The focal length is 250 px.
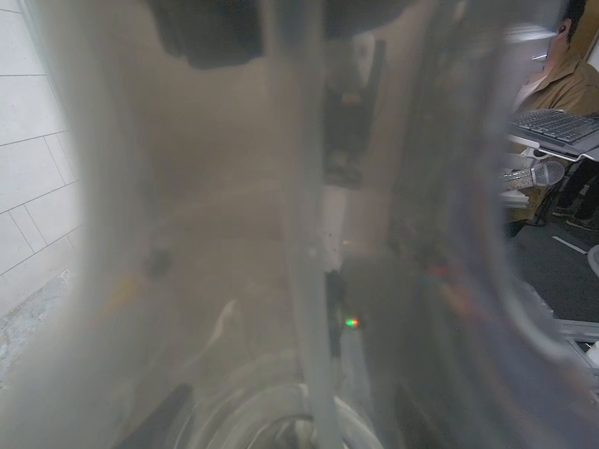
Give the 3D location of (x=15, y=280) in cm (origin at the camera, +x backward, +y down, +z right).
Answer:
(-58.3, 12.6, -68.8)

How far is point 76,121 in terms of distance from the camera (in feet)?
2.041

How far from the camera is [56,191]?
0.666 meters

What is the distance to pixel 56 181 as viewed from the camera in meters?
0.664

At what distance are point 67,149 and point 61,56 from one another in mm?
210

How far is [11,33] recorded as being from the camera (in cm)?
56.2

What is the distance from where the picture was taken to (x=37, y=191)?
61.9cm

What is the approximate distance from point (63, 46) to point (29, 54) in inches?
2.84

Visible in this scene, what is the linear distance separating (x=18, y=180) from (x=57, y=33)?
34.0 centimetres

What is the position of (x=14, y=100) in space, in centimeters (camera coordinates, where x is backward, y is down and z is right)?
(-56.8, -26.6, -65.0)

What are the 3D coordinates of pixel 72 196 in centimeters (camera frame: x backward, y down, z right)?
(-70.9, -7.4, -65.3)

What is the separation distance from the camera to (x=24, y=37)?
58.7 centimetres

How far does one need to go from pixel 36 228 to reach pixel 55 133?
0.238m

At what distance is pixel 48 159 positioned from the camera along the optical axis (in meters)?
0.641

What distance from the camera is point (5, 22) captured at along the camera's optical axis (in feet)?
1.808

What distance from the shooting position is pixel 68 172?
693 mm
